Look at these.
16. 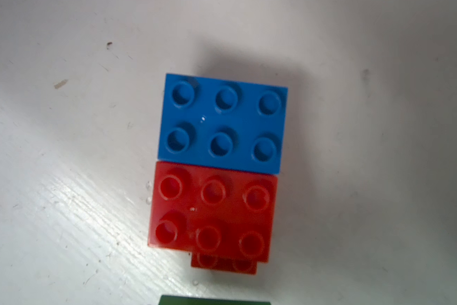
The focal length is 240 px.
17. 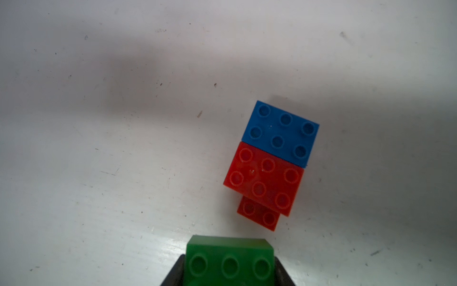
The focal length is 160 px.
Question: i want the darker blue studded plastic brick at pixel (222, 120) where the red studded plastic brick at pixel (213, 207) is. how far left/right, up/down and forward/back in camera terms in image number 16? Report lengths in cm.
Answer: left by 0.4 centimeters; down by 3.3 centimeters; forward by 0.3 centimeters

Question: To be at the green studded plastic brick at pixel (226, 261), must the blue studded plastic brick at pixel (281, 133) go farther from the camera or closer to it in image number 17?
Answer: closer

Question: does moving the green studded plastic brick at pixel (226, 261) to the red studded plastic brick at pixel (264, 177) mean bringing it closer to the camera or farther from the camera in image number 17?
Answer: farther

